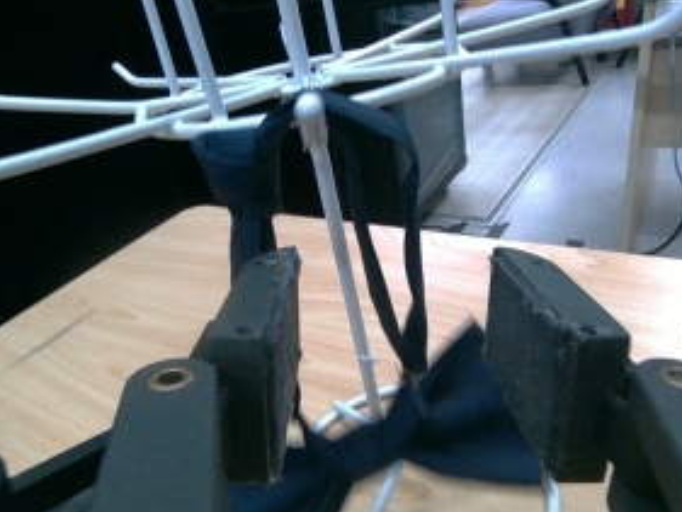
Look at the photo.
How far away does the spot at (654, 343) sit from the point where this was shot? [m] -> 0.31
Please determine whether the spot at (32, 333) is closer to the camera than the spot at (304, 183). -> yes
What is the distance between the spot at (78, 258) and the spot at (32, 333), measured point to point? [m] -> 0.83
please estimate depth for the spot at (37, 418)
[m] -> 0.36
From where the camera stands, is the spot at (78, 258) or the spot at (615, 129) closer? -> spot at (78, 258)
the depth at the spot at (151, 185)? [m] -> 1.36
What's the straight distance from the spot at (654, 343) over to the spot at (304, 183)? [m] -> 1.23
